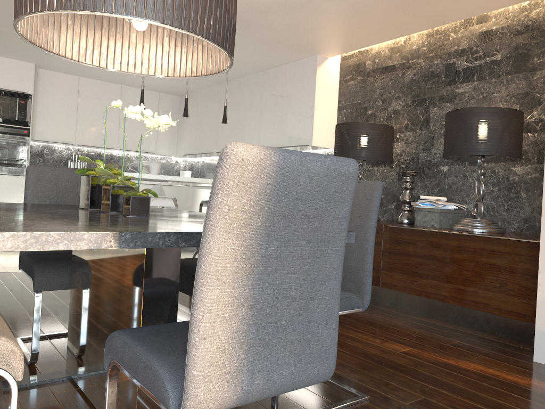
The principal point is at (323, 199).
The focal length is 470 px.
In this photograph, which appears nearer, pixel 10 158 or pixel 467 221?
pixel 467 221

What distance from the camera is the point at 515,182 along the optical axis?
152 inches

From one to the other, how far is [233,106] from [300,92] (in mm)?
1529

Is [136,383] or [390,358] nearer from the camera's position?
[136,383]

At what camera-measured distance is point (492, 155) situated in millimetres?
3782

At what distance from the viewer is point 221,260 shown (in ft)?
3.05

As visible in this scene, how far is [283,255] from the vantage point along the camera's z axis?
1023mm

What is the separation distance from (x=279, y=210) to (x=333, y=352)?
16.2 inches

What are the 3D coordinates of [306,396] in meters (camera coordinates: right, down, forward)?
(-0.08, 0.86, 2.05)

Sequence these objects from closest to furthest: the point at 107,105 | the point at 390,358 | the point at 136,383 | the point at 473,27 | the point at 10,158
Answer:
1. the point at 136,383
2. the point at 390,358
3. the point at 473,27
4. the point at 10,158
5. the point at 107,105

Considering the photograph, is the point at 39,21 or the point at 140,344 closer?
the point at 140,344

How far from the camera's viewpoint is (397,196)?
4.78 m

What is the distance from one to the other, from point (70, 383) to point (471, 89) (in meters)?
3.71

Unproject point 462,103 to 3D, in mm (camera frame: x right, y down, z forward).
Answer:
(1262, -874, 4254)

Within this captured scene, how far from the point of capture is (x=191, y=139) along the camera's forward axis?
762 cm

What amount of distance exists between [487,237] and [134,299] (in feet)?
8.06

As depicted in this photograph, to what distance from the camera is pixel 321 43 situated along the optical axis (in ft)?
16.1

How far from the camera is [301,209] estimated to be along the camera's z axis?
1.03 metres

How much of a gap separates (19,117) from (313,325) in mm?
6791

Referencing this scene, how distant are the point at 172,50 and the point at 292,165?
1151 mm

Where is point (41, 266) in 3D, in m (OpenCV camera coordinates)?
(-1.33, 0.31, 2.21)

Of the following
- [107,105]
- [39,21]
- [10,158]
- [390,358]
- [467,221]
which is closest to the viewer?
[39,21]

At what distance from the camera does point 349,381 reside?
2254 millimetres
